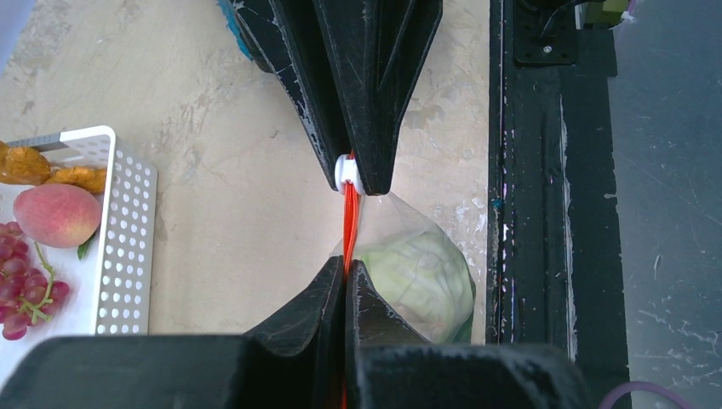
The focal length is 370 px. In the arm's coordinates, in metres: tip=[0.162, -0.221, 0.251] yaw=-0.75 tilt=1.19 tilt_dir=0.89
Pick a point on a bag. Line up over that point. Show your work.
Bag: pixel (407, 251)
Where the gripper would land: (396, 309)
Offset right in the image ≈ 0.019 m
Offset up in the image ≈ 0.028 m
Image right, in the arm's axes = (cos(yaw), sin(yaw)) = (cos(-0.75), sin(-0.75)) = (0.732, -0.682)
Image up, in the arm's axes = (-sin(yaw), cos(yaw)) = (0.682, 0.732)
Move = offset right × image right + offset up × image up = 0.019 × (0.732, -0.682) + 0.028 × (0.682, 0.732) = (0.033, 0.008) m
Target = tip + move = (0.162, -0.221) + (0.033, 0.008) = (0.195, -0.213) m
Length of the move = √(0.033² + 0.008²) = 0.034 m
Lined up already (within 0.02 m)? 0.034 ≥ 0.02, so no
